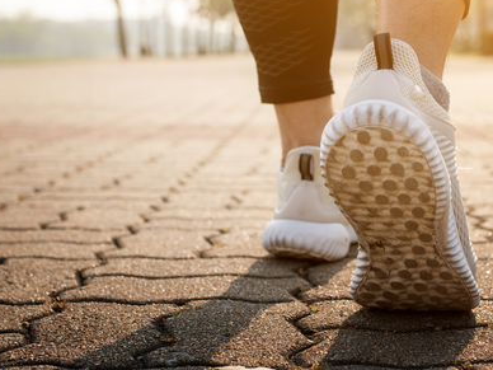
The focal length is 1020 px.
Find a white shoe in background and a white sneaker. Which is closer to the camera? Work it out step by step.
White shoe in background: at (306, 212), depth ≈ 98.3 cm
White sneaker: at (399, 186), depth ≈ 74.5 cm
Depths: 74.5 < 98.3
Answer: white sneaker
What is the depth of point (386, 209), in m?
0.755
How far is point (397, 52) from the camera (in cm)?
79.2
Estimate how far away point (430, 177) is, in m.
0.740
